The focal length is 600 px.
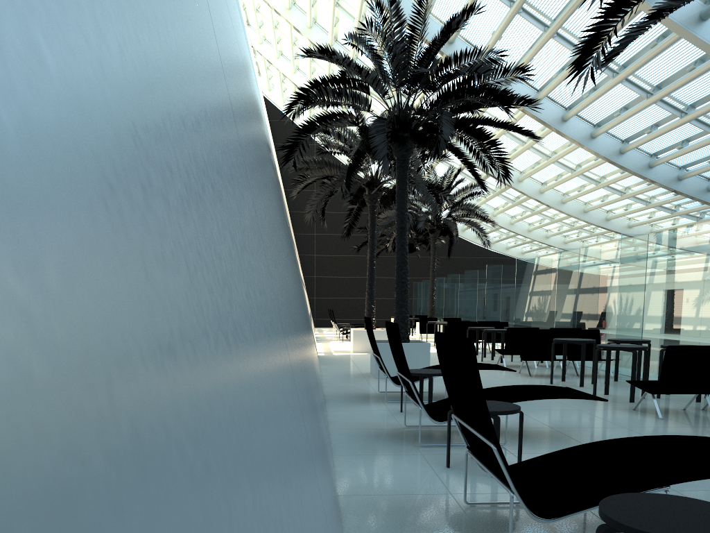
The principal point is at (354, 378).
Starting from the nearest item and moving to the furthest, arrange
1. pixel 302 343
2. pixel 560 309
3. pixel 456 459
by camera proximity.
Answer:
pixel 302 343 → pixel 456 459 → pixel 560 309

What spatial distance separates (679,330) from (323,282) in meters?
27.0

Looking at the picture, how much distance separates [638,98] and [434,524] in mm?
15204

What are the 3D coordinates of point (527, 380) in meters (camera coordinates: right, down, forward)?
(3.11, 0.03, 10.86)

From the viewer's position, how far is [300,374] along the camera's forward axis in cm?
260

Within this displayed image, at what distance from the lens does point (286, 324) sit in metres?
2.30

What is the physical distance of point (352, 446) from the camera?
566 centimetres

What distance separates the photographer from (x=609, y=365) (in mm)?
9112

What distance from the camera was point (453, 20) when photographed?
410 inches

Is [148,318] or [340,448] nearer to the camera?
[148,318]

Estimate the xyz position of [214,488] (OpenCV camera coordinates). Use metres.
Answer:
(-0.12, 0.09, 0.50)

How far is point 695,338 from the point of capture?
31.7 feet

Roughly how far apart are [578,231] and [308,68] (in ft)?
46.4

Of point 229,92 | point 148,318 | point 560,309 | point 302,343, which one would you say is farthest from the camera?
point 560,309

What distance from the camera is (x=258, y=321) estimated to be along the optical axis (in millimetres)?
1202

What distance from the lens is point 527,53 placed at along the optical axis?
15.0 metres

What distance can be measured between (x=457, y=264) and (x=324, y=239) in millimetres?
8044

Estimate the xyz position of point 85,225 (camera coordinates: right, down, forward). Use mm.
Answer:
(-146, -84, 328)

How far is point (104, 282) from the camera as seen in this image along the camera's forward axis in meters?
0.34

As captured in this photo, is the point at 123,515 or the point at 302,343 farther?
the point at 302,343

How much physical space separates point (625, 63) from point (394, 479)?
13648mm

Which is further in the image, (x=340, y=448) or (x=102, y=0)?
(x=340, y=448)

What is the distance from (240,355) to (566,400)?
8352 mm
